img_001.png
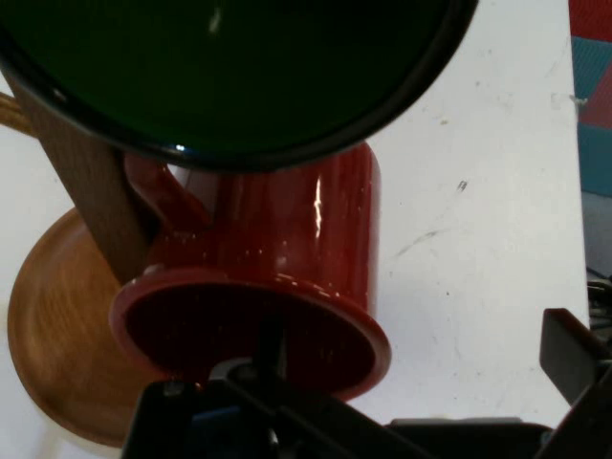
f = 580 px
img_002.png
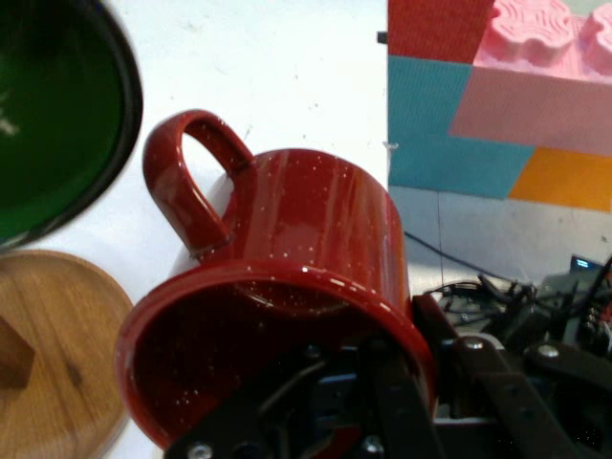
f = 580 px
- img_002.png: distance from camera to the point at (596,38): 33.9 in
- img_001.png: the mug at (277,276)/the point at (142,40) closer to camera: the point at (142,40)
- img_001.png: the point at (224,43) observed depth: 4.7 in
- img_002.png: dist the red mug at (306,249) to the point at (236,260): 0.7 in
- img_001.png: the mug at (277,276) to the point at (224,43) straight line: 3.0 in
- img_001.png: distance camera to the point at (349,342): 9.2 in
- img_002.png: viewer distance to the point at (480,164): 41.3 in
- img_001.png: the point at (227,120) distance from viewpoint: 4.9 in
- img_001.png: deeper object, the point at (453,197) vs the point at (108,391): the point at (453,197)
